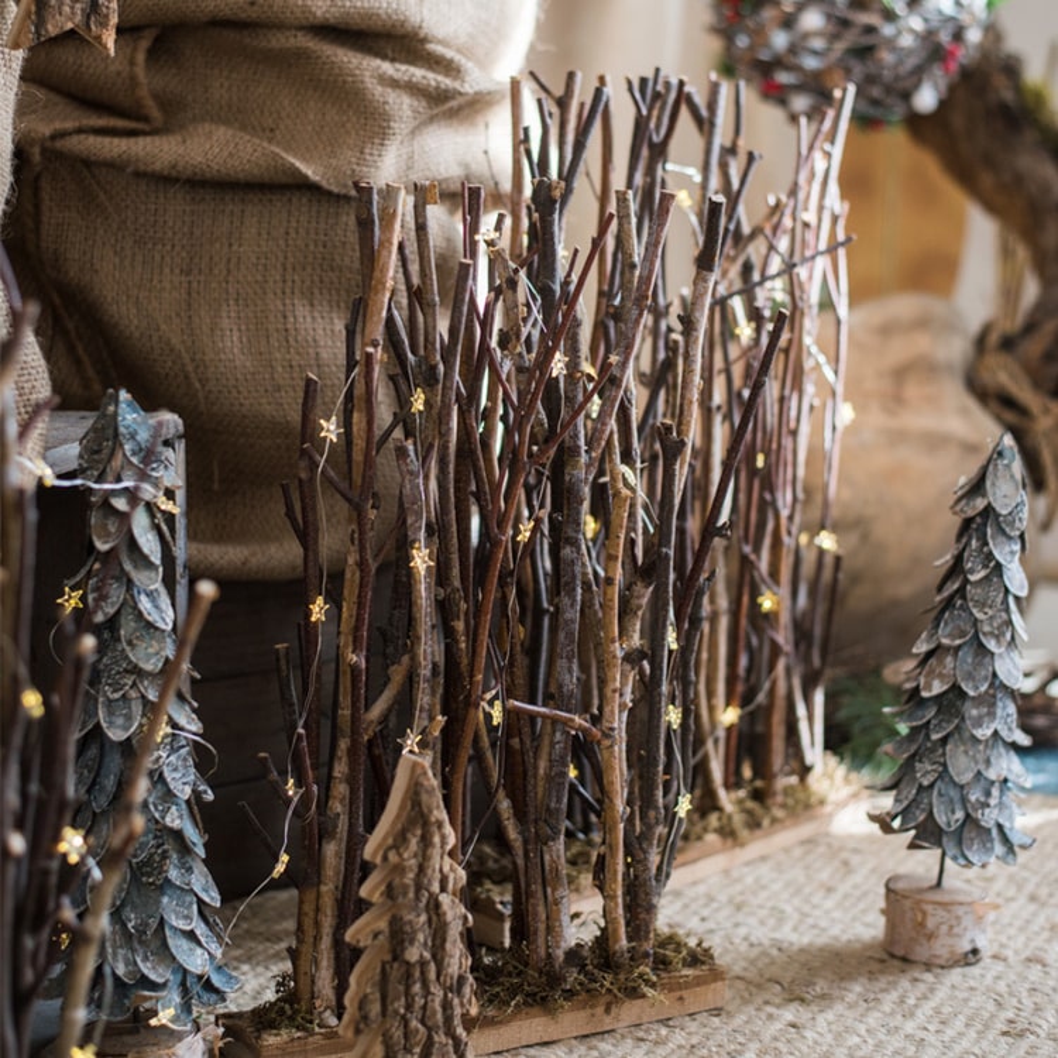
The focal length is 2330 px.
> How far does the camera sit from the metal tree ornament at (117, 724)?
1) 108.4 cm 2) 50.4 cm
1
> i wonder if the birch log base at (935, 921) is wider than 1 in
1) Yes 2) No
1
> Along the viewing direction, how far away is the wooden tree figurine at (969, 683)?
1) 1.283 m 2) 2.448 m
1
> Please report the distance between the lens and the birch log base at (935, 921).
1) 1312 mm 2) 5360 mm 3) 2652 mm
1
